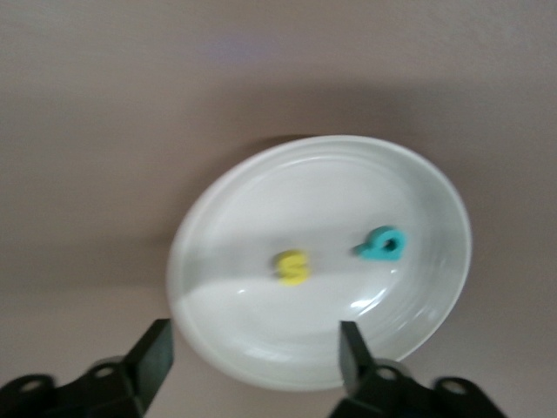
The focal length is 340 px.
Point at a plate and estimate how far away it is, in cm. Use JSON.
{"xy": [312, 196], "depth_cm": 21.6}
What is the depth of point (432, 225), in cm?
22.7
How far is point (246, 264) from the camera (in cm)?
23.2
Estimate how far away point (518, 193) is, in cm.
23.7
